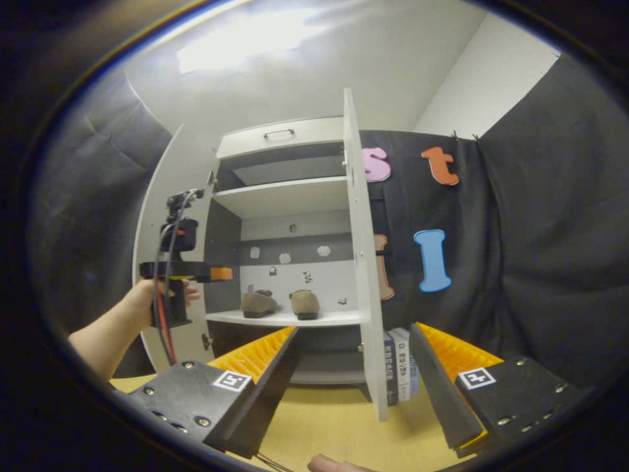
Which one's further back, the point at (234, 107) or the point at (342, 294)?
The point at (234, 107).
Which is closest to the camera between the point at (445, 172) and the point at (371, 92)?
Should be the point at (445, 172).
How far does the camera sit from the point at (293, 107)?
Roughly 174.5 centimeters from the viewpoint.
Compute the norm of the vector from the point at (445, 172) to the point at (342, 294).
The distance is about 86.1 centimeters.
